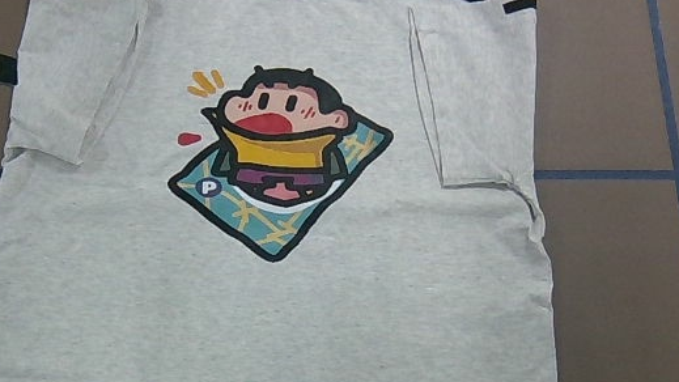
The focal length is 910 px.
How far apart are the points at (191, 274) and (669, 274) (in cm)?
45.0
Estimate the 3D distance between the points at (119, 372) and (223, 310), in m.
0.109
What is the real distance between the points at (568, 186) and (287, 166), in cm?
27.7
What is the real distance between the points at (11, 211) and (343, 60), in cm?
36.6
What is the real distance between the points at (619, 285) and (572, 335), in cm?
6.9
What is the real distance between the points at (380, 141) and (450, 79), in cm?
10.2
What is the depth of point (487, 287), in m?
0.858
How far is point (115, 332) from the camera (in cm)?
83.9
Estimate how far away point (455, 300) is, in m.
0.855
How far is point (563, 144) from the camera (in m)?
0.914
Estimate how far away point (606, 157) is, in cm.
90.8
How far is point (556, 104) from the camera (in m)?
0.931
